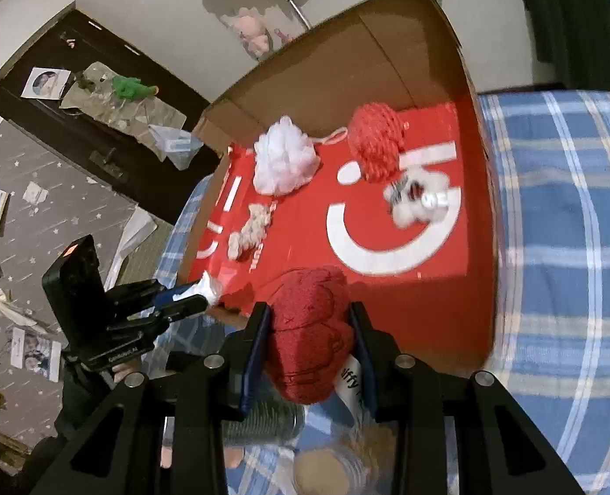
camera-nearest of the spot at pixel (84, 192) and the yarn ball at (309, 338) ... the yarn ball at (309, 338)
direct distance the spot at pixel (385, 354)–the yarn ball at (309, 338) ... 0.030 metres
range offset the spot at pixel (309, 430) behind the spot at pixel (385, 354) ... 0.111 metres
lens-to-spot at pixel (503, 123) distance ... 0.183 metres
